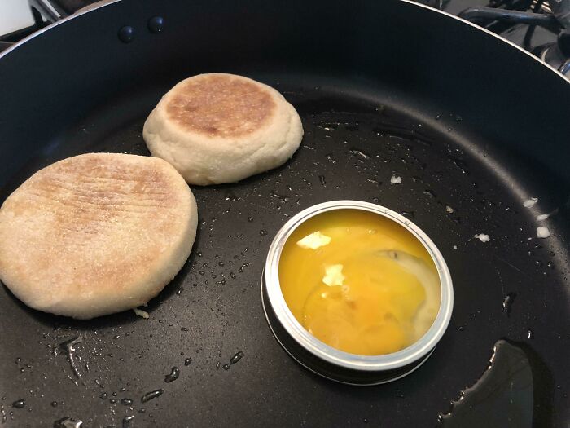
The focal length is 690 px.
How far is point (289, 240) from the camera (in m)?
0.323
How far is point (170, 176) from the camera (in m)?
0.340
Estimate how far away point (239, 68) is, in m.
0.427
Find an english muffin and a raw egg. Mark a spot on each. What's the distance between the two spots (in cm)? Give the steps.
English muffin: at (222, 129), depth ≈ 35.6 cm
Raw egg: at (360, 282), depth ≈ 30.8 cm
Gap in the image plane ≈ 10.0 cm
Depth gap = 35.6 - 30.8 = 4.8 cm
Total distance = sqrt(gap in the image plane^2 + depth gap^2) = sqrt(10.0^2 + 4.8^2) = 11.1 cm
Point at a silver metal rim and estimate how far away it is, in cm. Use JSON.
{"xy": [334, 352], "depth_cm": 28.9}
